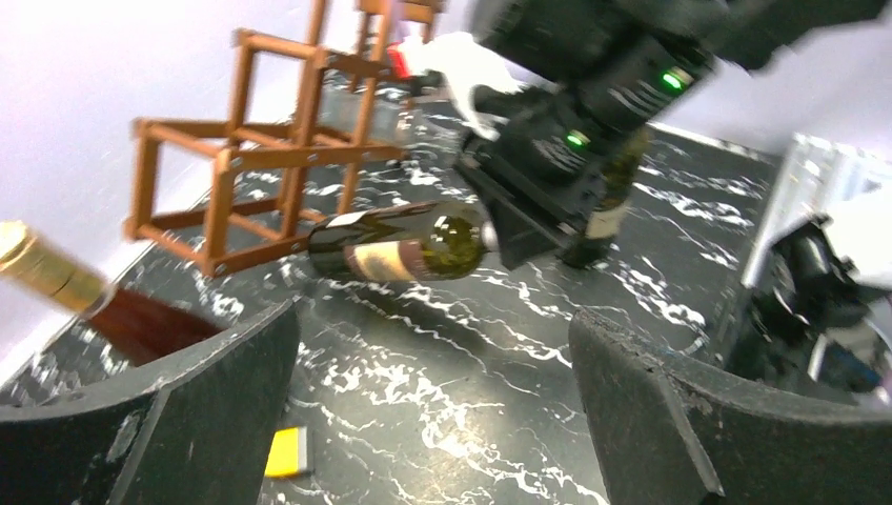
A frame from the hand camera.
- Would a rule saying the gripper must be to the right of the wine bottle at 586,251, in the camera's view, be satisfied?
- No.
- If you read the photo like a line of Hebrew text, does the wooden wine rack at 302,144 come after or before the middle?
- After.
- To move the wooden wine rack at 302,144 off the picture by the shortest route, should it be slid right or left?
- Left.
- To set a sponge in the same half of the image as the wine bottle at 586,251, should the robot put it in the left or right half?
- Right.
